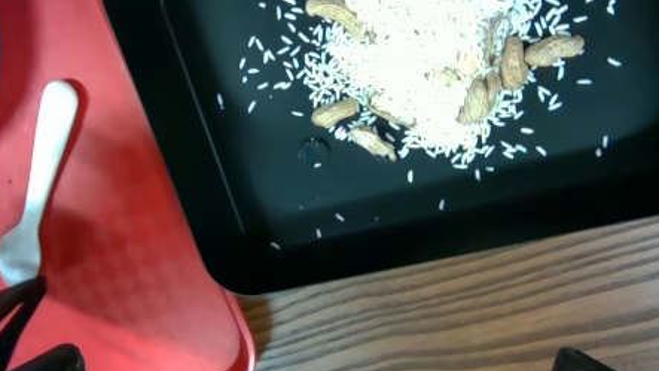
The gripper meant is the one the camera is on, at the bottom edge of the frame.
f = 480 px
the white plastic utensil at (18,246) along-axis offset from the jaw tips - 205 millimetres
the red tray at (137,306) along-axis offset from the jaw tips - 191 millimetres
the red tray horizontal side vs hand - left
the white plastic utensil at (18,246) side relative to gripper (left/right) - left
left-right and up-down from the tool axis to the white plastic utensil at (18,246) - 202 millimetres to the left / 96 millimetres down
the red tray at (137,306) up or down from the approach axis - down
